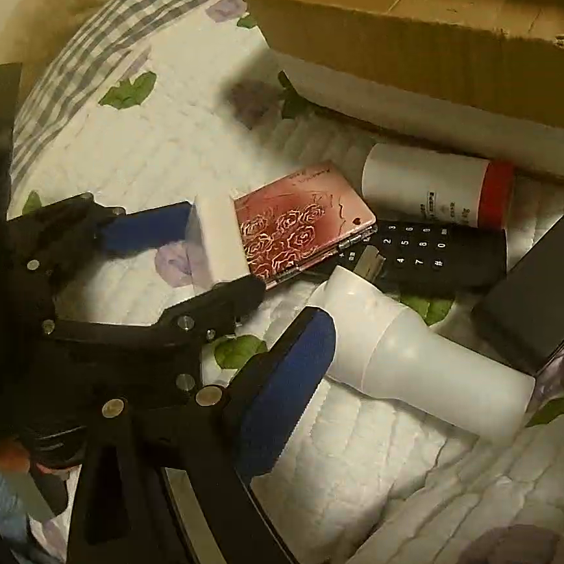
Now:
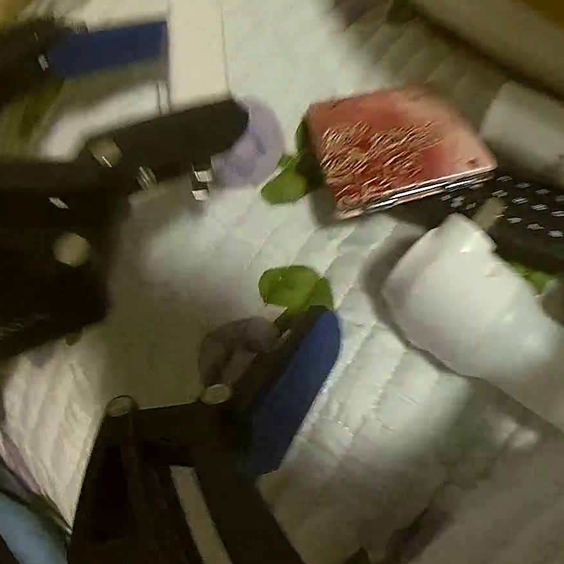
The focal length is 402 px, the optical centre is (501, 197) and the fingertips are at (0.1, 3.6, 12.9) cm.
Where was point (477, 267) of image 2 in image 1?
[359, 306]
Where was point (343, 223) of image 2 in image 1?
[272, 294]
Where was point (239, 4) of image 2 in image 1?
[159, 132]
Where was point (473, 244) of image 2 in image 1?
[355, 289]
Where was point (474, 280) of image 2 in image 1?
[358, 318]
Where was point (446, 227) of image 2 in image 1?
[331, 280]
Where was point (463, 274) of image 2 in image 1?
[350, 316]
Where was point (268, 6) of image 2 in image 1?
[183, 128]
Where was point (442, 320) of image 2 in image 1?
[345, 356]
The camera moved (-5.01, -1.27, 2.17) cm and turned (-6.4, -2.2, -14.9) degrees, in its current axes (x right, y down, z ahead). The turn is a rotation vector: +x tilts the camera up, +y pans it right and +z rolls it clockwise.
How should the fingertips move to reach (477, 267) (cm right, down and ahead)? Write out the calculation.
In image 1: (359, 306)
Lens distortion: too large to triangulate
Depth ≈ 13.4 cm
Right of the camera = (x − centre x) × depth ÷ focal length = (477 − 501) × 13.4 ÷ 402 = -0.8 cm
Down from the camera = (y − centre y) × depth ÷ focal length = (267 − 197) × 13.4 ÷ 402 = 2.3 cm
Offset = (right, down, depth) − fingertips = (-0.8, 2.3, 13.4) − (0.1, 3.6, 12.9) = (-0.9, -1.3, 0.5) cm
Would closing now pinch that exact spot? maybe
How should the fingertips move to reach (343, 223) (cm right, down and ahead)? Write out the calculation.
In image 1: (272, 294)
Lens distortion: too large to triangulate
Depth ≈ 16.6 cm
Right of the camera ≈ -6.9 cm
Down from the camera ≈ 1.1 cm
Offset = (right, down, depth) − fingertips = (-6.9, 1.1, 16.6) − (0.1, 3.6, 12.9) = (-7.0, -2.5, 3.7) cm
Would closing now pinch that exact spot? no
